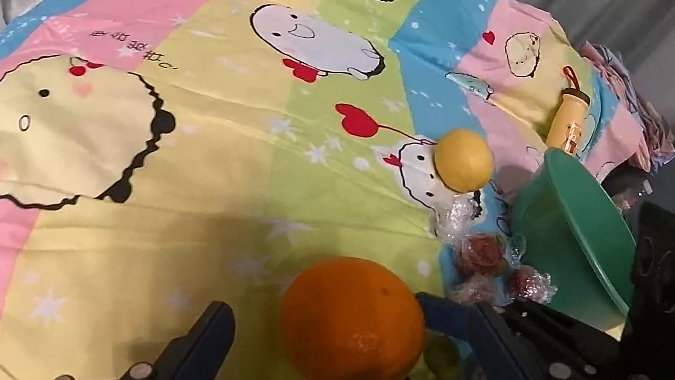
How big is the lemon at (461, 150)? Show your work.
Physical size ≈ 5.7 cm
Edges: (457, 128), (469, 192)
Size in pixels = sqrt((469 - 457)^2 + (192 - 128)^2) = 65 px
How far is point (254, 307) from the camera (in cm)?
14.1
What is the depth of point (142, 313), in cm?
11.2
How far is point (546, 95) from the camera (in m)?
0.514
